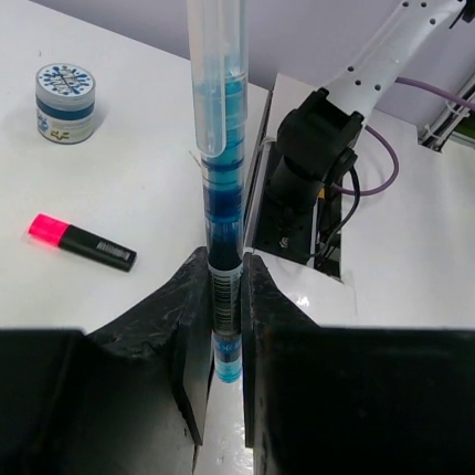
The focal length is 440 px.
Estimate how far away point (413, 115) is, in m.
0.78
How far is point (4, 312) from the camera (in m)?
0.38
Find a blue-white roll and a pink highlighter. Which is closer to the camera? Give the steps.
Blue-white roll: at (64, 87), depth ≈ 47.8 cm
Pink highlighter: at (64, 236), depth ≈ 42.4 cm
Comparison: 42.4 < 47.8
Answer: pink highlighter
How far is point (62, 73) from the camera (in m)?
0.49
